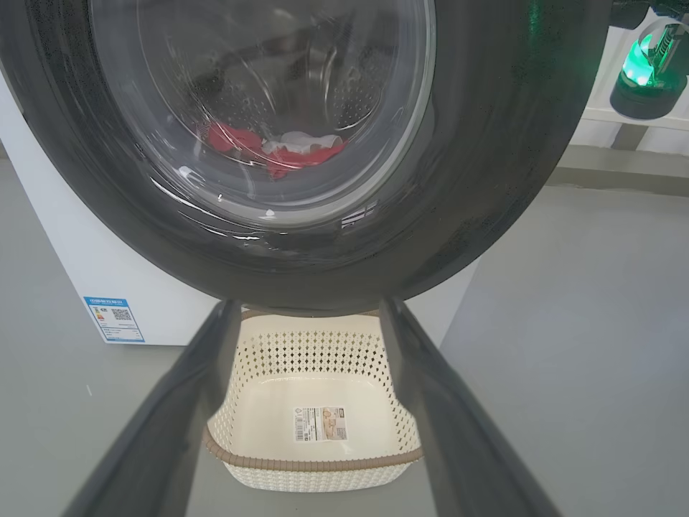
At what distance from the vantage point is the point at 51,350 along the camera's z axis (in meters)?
0.567

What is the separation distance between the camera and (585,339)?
2.364 ft

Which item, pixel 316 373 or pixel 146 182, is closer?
pixel 146 182

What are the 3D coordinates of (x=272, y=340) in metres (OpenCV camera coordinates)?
(-0.114, 0.129, 0.540)

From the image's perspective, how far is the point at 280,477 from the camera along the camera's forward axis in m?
0.369

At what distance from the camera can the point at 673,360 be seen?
0.698m

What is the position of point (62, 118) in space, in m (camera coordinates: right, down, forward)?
(-0.272, -0.136, 0.301)

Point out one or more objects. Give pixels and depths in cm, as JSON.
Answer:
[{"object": "basket", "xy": [311, 464], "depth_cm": 35.1}]

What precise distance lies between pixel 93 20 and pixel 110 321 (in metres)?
0.434

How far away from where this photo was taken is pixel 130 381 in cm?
54.4

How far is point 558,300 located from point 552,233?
0.904 feet

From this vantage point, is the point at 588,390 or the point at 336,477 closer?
the point at 336,477

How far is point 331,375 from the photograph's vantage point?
0.583 metres

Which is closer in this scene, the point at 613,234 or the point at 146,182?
the point at 146,182

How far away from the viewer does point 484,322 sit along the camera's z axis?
726 millimetres

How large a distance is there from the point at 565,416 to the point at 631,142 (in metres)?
1.286

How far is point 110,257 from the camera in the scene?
447 millimetres

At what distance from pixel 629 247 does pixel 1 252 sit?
1598mm
